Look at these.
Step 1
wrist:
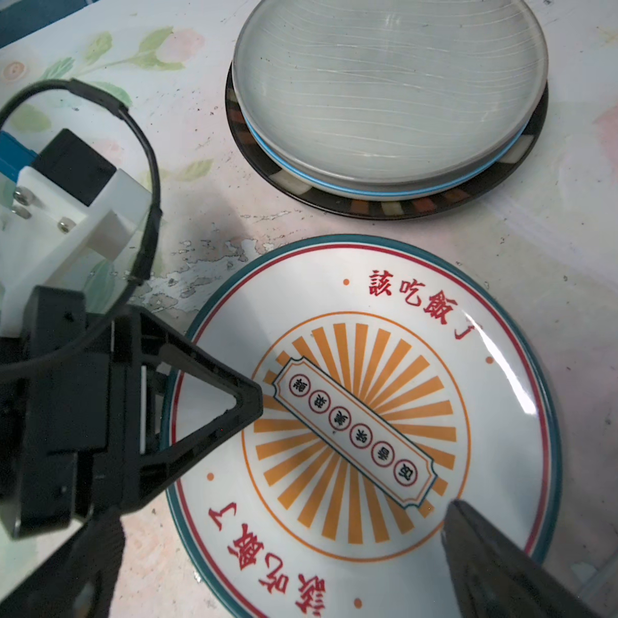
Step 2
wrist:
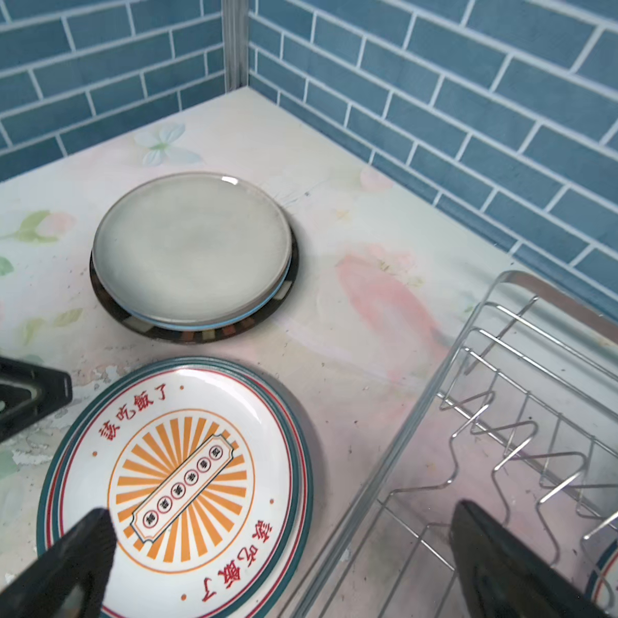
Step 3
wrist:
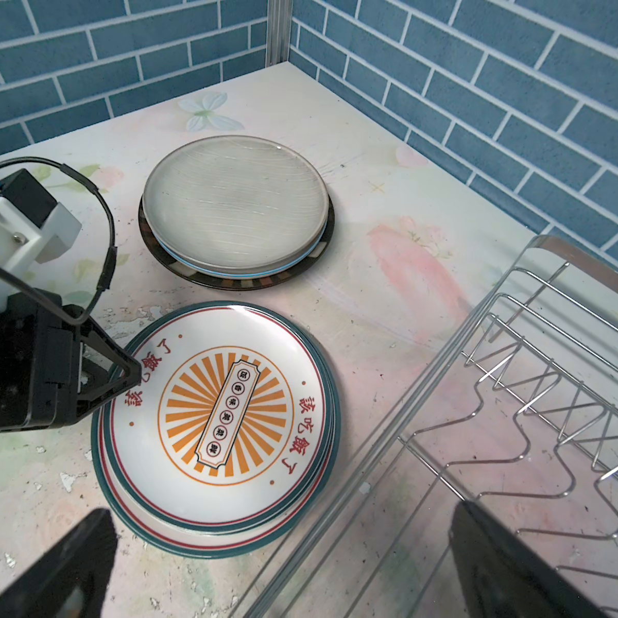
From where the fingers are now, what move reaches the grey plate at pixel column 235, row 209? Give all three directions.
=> Left by 4.4 centimetres, up by 1.7 centimetres, forward by 35.2 centimetres.
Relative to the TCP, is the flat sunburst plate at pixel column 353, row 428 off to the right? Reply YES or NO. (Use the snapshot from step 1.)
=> YES.
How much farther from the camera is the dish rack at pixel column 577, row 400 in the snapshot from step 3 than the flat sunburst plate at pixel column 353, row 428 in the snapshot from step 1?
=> 15.5 centimetres.
